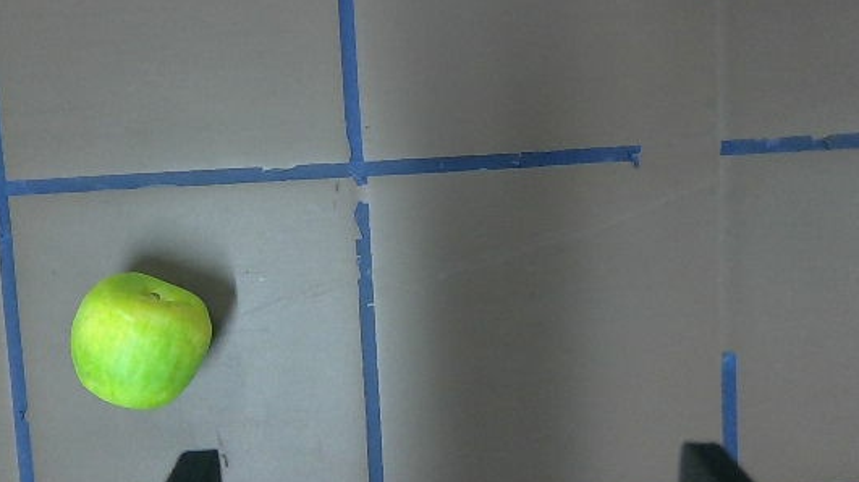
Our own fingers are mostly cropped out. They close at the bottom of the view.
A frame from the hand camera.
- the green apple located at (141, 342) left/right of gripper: left
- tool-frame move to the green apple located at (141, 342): 15.7 cm to the left, then 5.9 cm down, then 26.7 cm forward
